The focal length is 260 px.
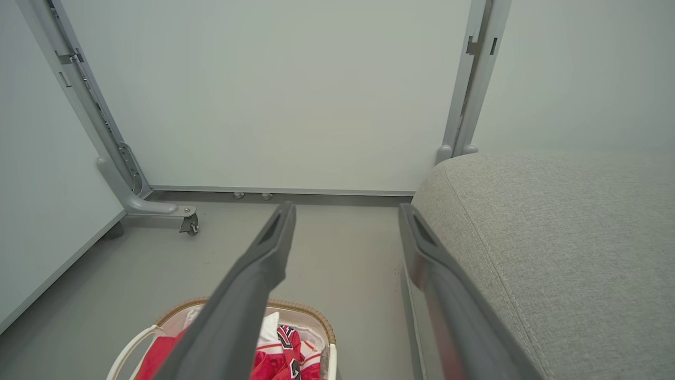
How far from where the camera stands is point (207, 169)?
0.858m

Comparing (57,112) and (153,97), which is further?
(153,97)

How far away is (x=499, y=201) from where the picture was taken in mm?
334

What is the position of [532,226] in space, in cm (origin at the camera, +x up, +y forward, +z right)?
(-2.0, 28.8, 22.0)

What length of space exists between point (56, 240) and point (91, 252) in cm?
21.5

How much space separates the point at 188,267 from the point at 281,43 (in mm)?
648

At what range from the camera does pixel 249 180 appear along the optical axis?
0.870 meters

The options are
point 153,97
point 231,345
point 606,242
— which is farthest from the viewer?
point 153,97

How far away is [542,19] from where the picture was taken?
21.35 inches

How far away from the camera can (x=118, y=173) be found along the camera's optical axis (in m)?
0.749

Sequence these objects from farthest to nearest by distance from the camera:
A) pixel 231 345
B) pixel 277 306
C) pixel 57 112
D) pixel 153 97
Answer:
pixel 153 97 → pixel 57 112 → pixel 277 306 → pixel 231 345

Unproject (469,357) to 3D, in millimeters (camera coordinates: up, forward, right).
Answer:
(-32, 55, 28)

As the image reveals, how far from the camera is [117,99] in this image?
73.5 centimetres

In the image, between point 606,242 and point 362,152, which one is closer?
point 606,242

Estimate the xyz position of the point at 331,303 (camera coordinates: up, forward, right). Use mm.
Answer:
(-228, 622, -16)

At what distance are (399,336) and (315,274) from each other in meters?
0.261

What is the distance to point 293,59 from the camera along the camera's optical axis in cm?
64.2

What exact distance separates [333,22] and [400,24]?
0.155 meters

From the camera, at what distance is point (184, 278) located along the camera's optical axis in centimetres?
69.4

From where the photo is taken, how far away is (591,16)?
1.720ft

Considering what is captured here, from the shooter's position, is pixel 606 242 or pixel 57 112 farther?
pixel 57 112

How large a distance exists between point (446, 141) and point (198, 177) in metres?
0.806

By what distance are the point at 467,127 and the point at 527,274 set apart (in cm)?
56.3
